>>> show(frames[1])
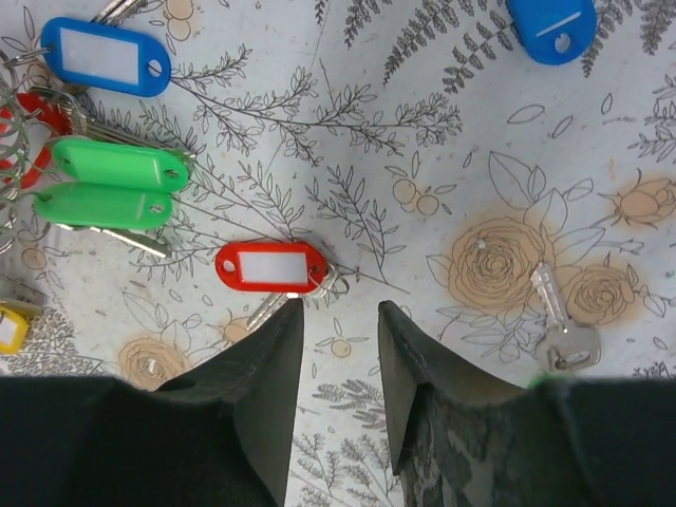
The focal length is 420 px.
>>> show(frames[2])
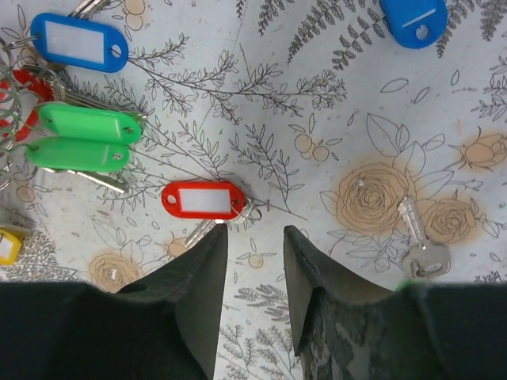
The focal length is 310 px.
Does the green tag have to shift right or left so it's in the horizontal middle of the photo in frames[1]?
Right

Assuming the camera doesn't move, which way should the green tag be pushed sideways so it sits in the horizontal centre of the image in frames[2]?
Right

